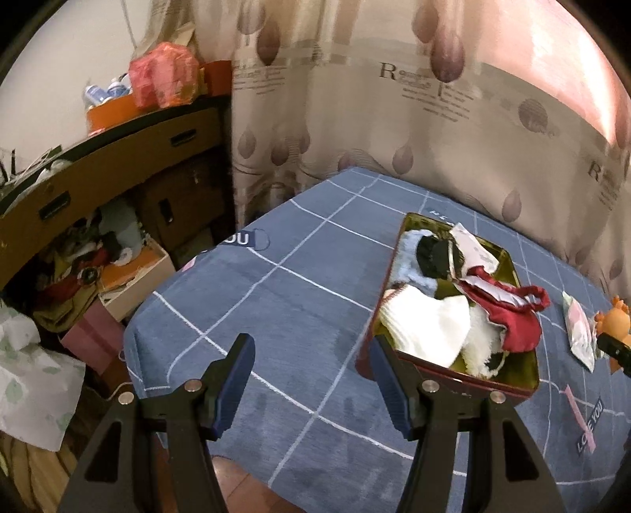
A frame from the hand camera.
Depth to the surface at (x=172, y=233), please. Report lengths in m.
Roughly 0.710 meters from the viewpoint.
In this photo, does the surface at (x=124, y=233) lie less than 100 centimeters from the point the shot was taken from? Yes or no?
Yes
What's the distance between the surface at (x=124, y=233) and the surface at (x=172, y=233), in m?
Just about 0.215 meters.
